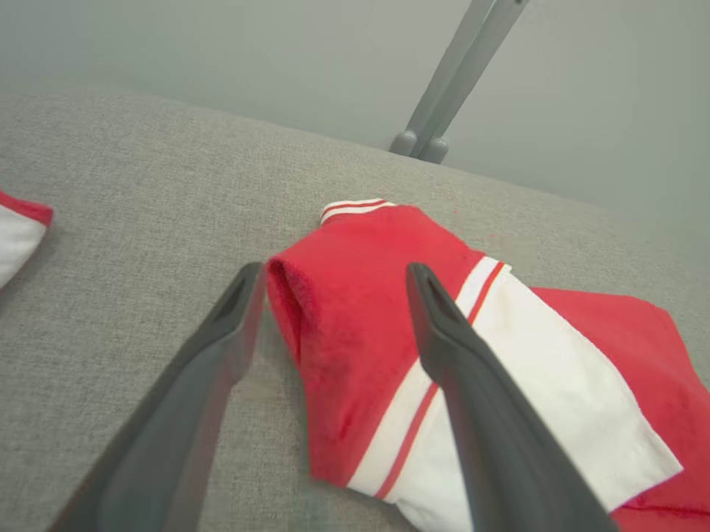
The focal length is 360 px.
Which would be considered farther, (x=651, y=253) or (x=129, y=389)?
(x=651, y=253)

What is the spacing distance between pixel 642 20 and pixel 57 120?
73.7cm

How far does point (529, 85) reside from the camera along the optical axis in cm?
58.8

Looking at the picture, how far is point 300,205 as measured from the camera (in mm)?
246

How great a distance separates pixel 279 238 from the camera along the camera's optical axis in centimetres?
21.8

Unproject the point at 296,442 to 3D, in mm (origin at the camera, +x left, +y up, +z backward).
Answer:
(25, -77, -156)

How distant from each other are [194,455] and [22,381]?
124 millimetres

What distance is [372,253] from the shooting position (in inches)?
6.82

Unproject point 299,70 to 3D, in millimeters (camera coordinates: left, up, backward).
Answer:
(82, 295, -526)

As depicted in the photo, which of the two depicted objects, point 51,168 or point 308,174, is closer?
point 51,168

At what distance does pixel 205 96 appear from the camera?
0.537 meters

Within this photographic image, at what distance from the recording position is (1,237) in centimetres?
13.2

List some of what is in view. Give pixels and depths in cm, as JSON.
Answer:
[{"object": "garment", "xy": [354, 324], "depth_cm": 14.5}]

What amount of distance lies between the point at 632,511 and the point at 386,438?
126mm

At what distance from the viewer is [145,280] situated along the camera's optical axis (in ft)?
0.563

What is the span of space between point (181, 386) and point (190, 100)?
597 mm

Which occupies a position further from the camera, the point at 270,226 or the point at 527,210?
the point at 527,210

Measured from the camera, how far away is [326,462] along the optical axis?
0.474 ft
